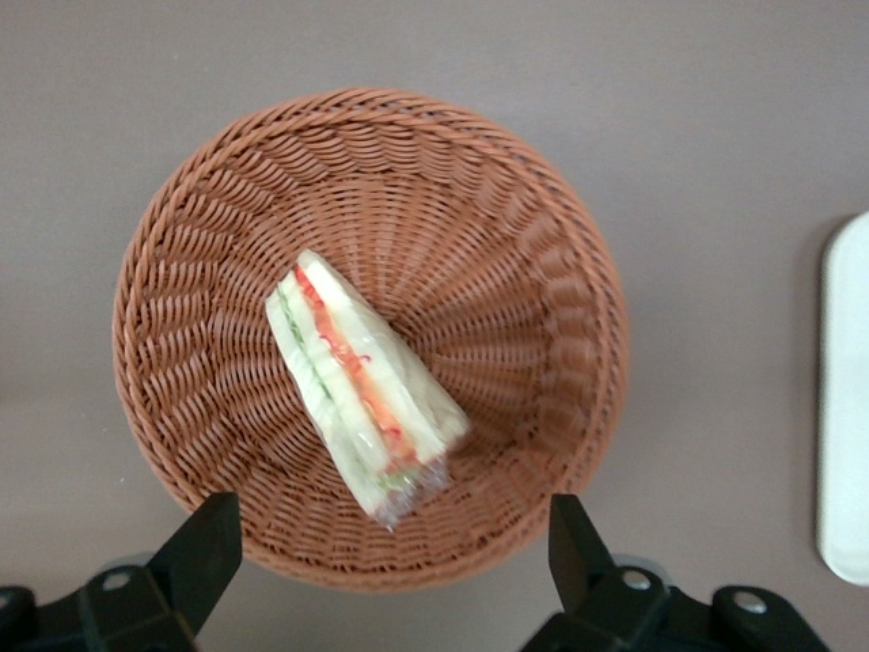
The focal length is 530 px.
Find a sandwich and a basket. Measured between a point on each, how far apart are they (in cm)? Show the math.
Sandwich: pixel (361, 387), depth: about 25.5 cm
Basket: pixel (204, 260), depth: about 32.2 cm
Difference in the image plane: about 12.8 cm
Depth difference = 32.2 - 25.5 = 6.7 cm
Straight-line distance = sqrt(difference in the image plane^2 + depth difference^2) = sqrt(12.8^2 + 6.7^2) = 14.4 cm
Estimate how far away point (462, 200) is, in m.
0.325
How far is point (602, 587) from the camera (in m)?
0.103
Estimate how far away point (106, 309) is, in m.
0.349
